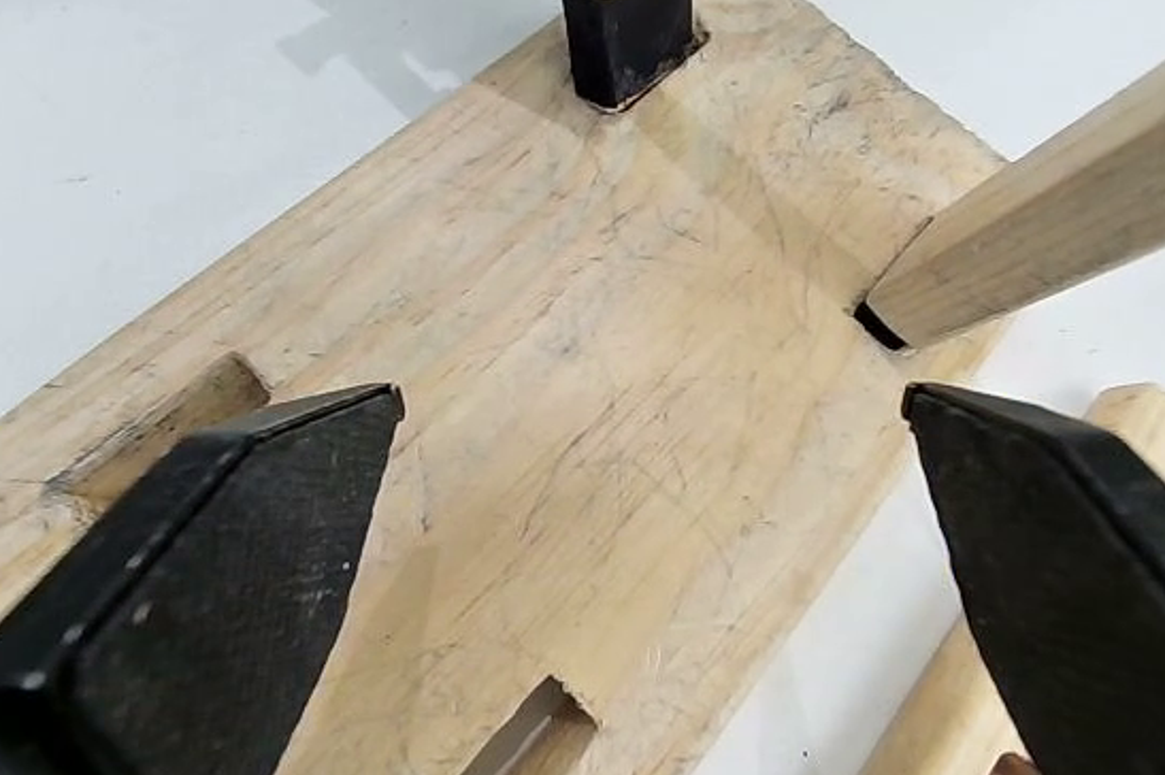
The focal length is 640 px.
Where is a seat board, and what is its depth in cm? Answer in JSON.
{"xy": [627, 475], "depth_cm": 12.7}
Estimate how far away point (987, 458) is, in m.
0.08
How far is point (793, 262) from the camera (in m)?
0.15
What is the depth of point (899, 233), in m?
0.16
